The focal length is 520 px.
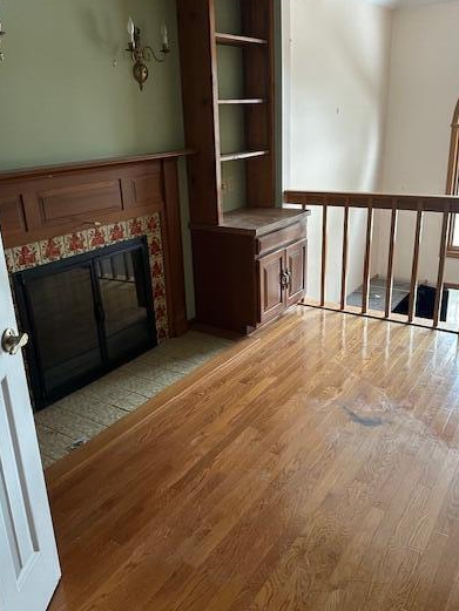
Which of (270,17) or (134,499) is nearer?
(134,499)

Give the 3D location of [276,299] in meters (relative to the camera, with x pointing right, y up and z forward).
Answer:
(0.32, 0.04, 3.58)

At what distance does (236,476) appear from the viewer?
2212mm

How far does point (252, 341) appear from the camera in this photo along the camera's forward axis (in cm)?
346

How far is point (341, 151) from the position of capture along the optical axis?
18.3ft

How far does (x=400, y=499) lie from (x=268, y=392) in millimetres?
951

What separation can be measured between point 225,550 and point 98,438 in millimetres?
906

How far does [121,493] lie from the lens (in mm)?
2138

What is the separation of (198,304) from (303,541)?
2.04m

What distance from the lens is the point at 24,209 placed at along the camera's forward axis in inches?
95.6

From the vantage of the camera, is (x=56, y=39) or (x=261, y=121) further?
(x=261, y=121)

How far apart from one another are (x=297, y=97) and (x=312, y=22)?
2.36ft

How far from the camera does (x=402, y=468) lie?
2.24 metres

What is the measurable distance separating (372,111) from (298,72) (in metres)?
2.10

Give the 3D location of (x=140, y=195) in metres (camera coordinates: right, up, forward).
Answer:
(-0.53, 0.66, 3.08)

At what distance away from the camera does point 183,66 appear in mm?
3192

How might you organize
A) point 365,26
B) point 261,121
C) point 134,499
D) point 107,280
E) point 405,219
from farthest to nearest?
point 405,219
point 365,26
point 261,121
point 107,280
point 134,499

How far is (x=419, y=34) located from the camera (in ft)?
20.5

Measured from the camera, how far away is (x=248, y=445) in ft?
7.91

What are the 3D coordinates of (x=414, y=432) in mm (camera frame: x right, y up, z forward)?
(875, -597, 2481)

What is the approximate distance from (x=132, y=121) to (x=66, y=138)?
0.51 meters

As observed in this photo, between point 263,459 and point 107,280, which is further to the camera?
point 107,280

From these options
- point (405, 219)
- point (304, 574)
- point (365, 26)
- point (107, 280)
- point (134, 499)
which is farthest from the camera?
point (405, 219)
